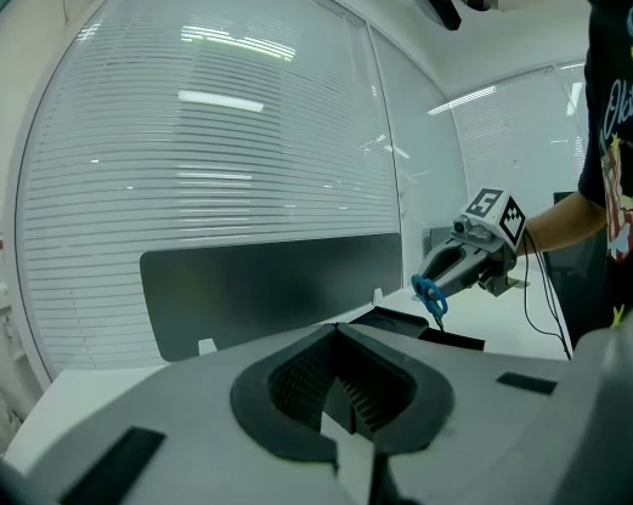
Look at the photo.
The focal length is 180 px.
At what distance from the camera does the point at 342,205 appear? About 57.6 cm from the camera.
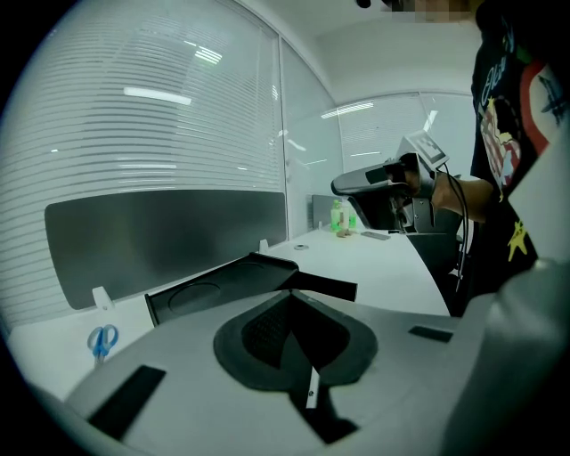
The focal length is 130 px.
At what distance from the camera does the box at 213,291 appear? About 18.3 cm from the camera.
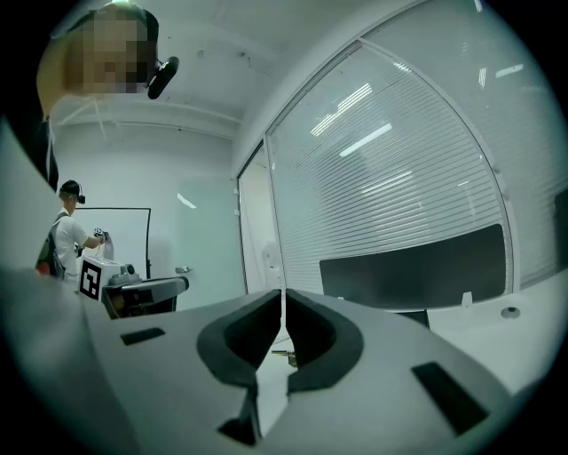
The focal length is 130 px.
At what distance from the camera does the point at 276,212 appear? About 108.7 cm from the camera.
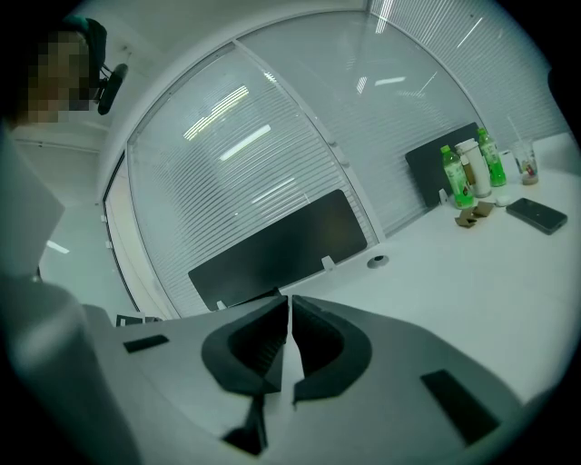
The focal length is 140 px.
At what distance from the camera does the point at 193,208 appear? About 58.8 cm from the camera.
